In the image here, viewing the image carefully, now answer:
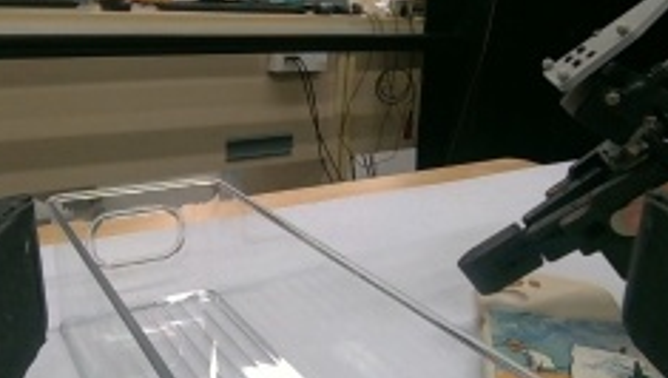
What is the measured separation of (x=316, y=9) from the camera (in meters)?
1.912

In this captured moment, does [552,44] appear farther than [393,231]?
Yes

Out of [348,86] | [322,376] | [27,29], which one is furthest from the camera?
[348,86]

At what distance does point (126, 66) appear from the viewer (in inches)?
56.94

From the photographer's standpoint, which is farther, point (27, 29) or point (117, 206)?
point (27, 29)

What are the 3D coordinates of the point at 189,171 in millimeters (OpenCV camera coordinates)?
(-399, -46, 1652)

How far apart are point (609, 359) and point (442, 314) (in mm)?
95

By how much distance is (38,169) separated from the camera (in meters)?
1.412

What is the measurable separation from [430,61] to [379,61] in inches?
11.98

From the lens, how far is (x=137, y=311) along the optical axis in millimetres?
339

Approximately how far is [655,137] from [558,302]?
11.8cm

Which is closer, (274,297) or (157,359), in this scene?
(157,359)

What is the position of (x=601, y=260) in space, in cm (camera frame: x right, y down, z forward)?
(19.5, 5.2, 48.0)

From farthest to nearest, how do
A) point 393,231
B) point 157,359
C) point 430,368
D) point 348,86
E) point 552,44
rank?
point 348,86 → point 552,44 → point 393,231 → point 430,368 → point 157,359

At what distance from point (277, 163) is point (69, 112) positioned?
0.610 meters

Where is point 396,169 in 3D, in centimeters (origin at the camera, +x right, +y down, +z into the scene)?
(19.8, -6.6, 206.5)

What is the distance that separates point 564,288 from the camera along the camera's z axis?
0.396m

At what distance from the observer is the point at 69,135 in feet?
4.683

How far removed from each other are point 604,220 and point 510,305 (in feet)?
0.276

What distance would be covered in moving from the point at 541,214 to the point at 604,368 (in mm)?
86

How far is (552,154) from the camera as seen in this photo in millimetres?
1706

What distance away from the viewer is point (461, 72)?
1.654 metres

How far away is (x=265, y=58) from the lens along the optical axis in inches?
65.02
